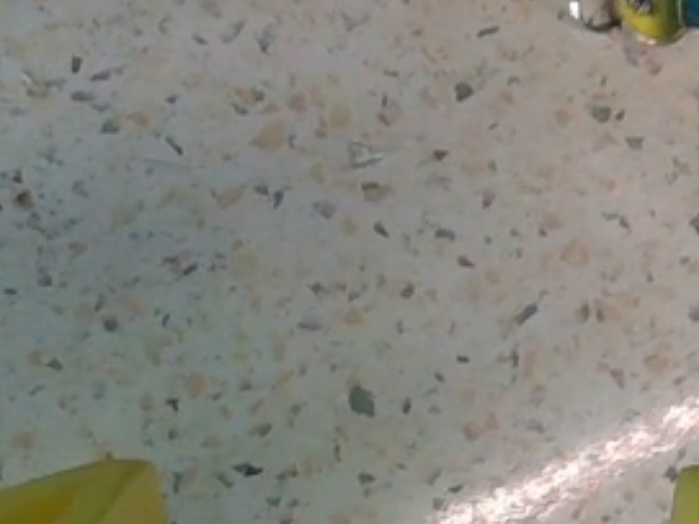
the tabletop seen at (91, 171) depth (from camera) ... 5.6 inches
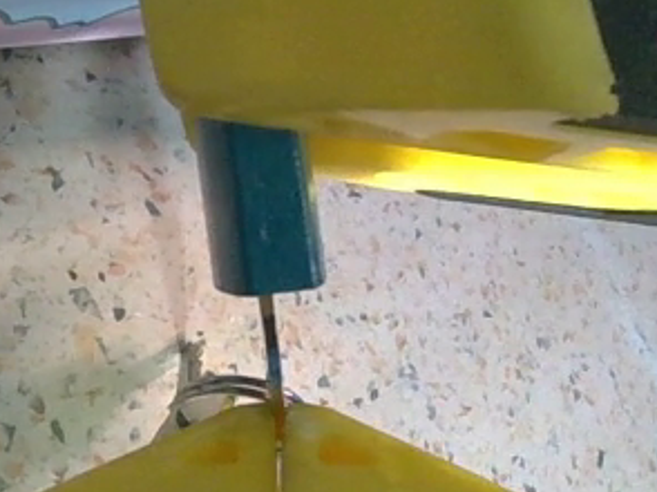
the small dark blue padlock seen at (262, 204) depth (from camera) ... 3.3 inches
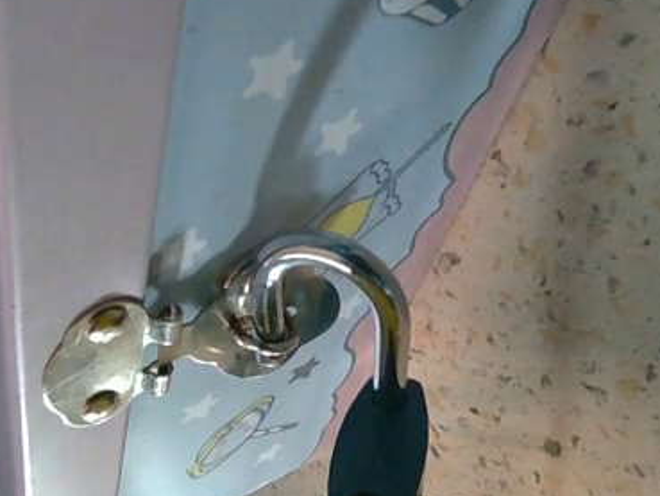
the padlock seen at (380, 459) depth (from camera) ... 3.3 inches
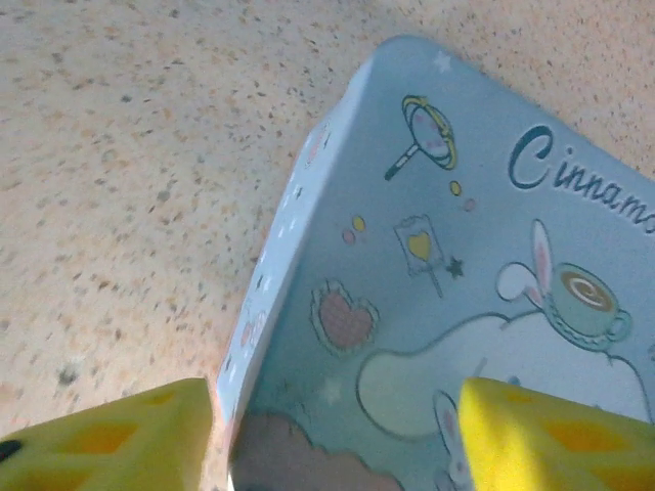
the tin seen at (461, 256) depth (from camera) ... 4.3 inches
